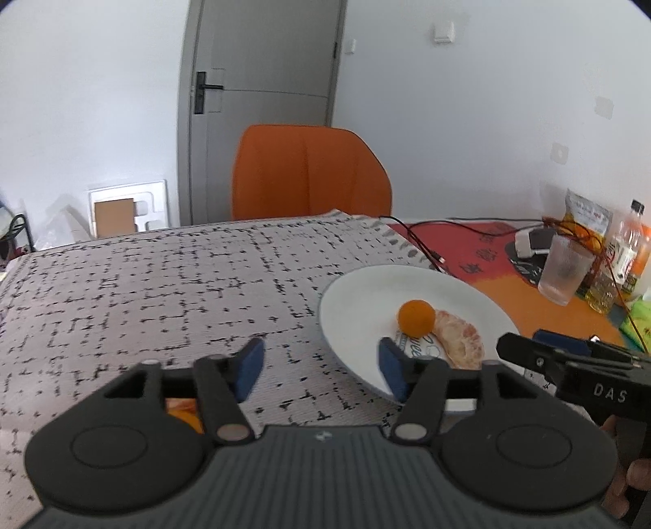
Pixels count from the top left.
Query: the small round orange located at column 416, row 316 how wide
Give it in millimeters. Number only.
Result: 38
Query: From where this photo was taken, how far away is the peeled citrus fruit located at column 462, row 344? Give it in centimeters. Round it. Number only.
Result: 26
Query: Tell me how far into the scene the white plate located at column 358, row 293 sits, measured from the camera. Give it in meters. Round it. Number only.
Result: 0.31
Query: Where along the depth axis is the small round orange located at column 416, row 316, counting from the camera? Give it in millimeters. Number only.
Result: 275
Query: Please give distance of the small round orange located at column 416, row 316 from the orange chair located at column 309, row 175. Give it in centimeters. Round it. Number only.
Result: 62
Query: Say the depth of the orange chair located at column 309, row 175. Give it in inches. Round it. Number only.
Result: 32
